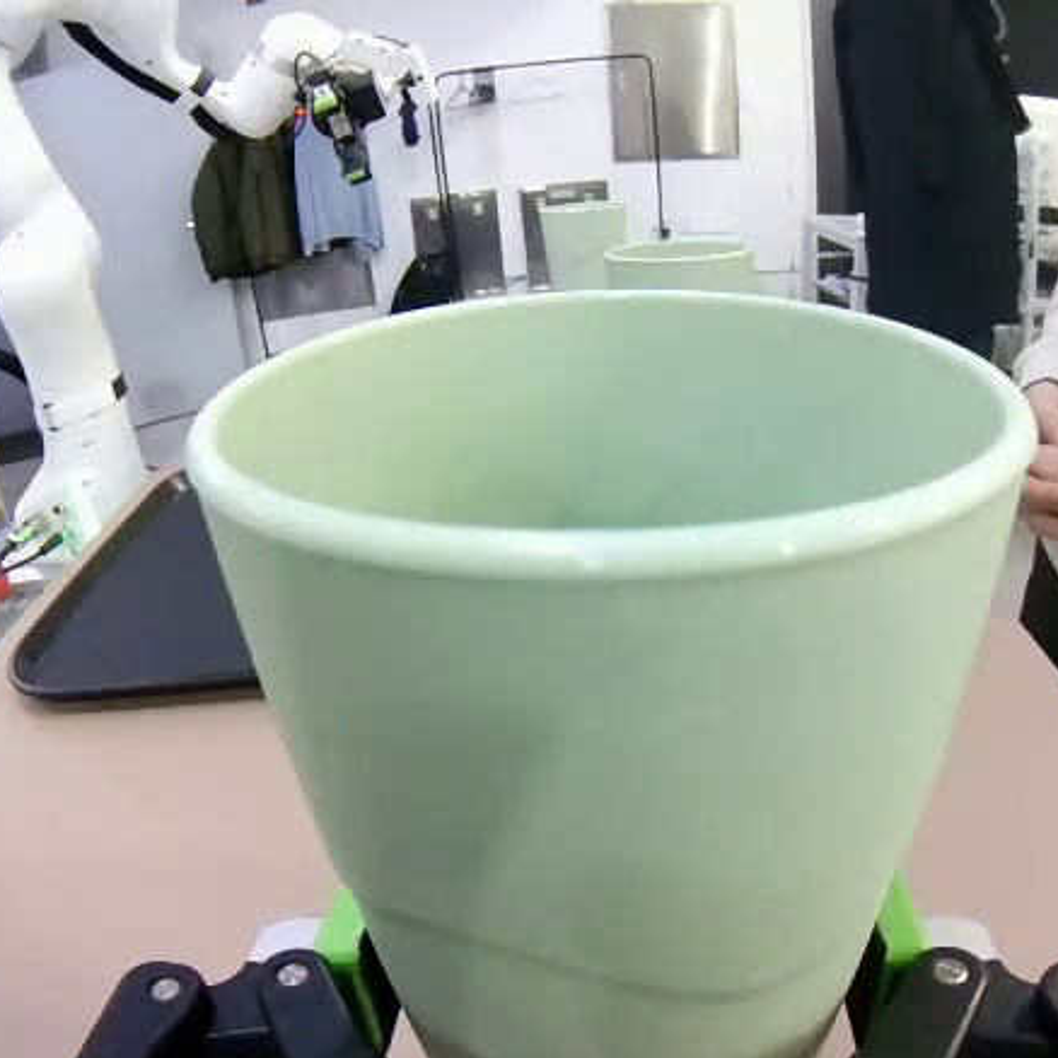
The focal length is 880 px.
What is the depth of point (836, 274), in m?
3.370
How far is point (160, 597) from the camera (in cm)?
49.2
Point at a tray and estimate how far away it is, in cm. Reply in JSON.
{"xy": [138, 626], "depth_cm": 46.5}
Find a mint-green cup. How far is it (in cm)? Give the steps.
Pixel: (687, 264)
Opposite edges: (604, 262), (752, 267)
Apparent span = √((752 − 604)² + (267 − 262)²) = 148 px
True span ≈ 8.1 cm
Depth = focal length × true span ÷ apparent span = 880 × 8.1 ÷ 148 = 48.2 cm
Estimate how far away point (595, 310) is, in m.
0.112
